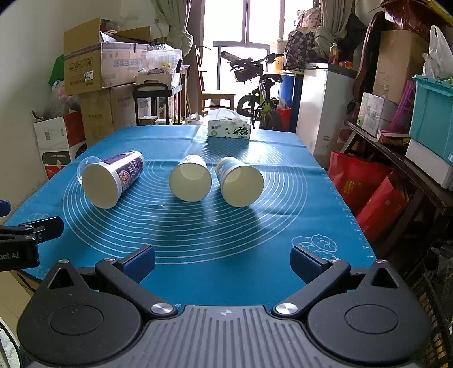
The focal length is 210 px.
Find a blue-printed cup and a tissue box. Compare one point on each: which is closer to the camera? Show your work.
Blue-printed cup: at (239, 181), depth ~ 32.3 cm
Tissue box: at (229, 130), depth ~ 62.3 cm
Depths: 32.3 < 62.3
Closer: blue-printed cup
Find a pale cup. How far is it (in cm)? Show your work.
Position in the image: (191, 181)
Edges: (176, 165), (207, 194)
Size in the image = sqrt((207 - 176)**2 + (194 - 165)**2) = 42 px
Actual size ~ 6.8 cm
Depth = focal length * actual size / size in the image = 210 * 6.8 / 42 = 34.0 cm
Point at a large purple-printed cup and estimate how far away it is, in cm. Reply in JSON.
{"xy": [112, 178], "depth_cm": 29.0}
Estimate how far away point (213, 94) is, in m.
1.92
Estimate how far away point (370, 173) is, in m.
0.94
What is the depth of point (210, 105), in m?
2.27
